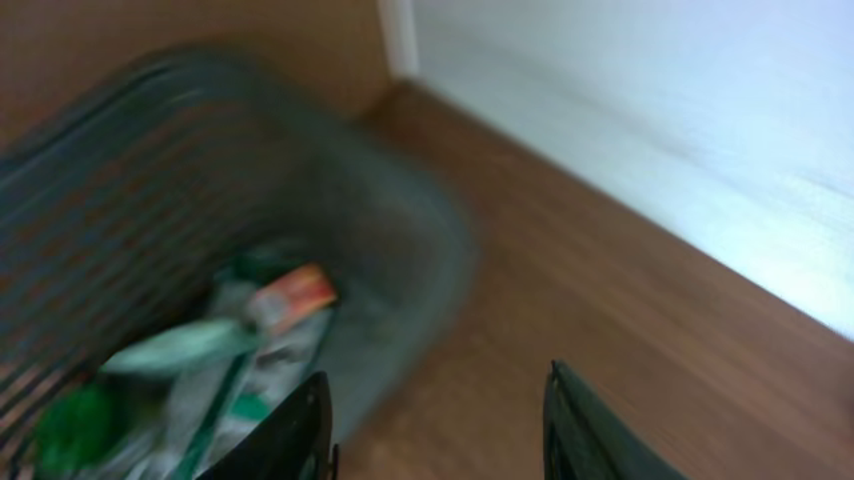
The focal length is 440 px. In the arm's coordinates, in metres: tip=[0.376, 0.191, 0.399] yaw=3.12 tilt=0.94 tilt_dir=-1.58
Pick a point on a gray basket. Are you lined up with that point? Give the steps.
Gray basket: pixel (194, 164)
Spot straight below the gripper: (429, 450)
Gap right in the picture ≈ -0.208 m
Gap up in the picture ≈ 0.217 m
Picture right, in the arm's axes = (cos(yaw), sin(yaw)) = (cos(3.12), sin(3.12)) = (-1.000, 0.022)
Picture up, in the arm's axes = (-sin(yaw), cos(yaw)) = (-0.022, -1.000)
Move = gap right × picture right + gap up × picture up = -0.208 × (-1.000, 0.022) + 0.217 × (-0.022, -1.000) = (0.203, -0.222) m
Goal = tip + move = (0.376, 0.191) + (0.203, -0.222) = (0.579, -0.031) m
Distance to move = √(0.203² + (-0.222)²) = 0.301 m
Lined up (within 0.02 m)? 0.301 ≥ 0.02, so no
